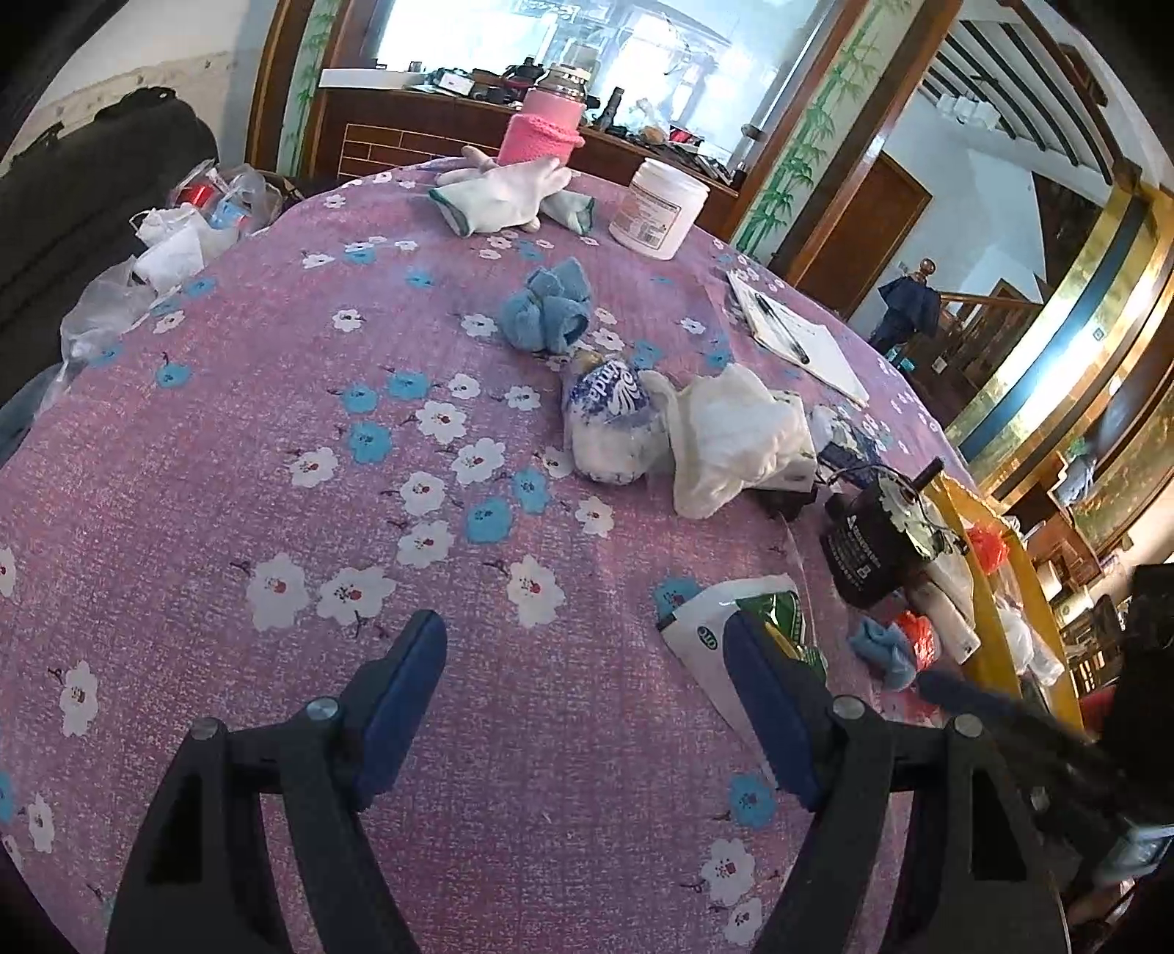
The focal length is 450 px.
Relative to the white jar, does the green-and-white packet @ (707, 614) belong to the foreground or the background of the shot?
The foreground
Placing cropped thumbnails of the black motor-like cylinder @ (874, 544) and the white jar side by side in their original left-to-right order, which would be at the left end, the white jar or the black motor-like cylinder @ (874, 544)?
The white jar
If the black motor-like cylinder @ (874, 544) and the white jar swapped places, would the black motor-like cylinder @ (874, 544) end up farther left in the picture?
Yes
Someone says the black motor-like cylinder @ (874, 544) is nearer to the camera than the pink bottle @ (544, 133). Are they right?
Yes
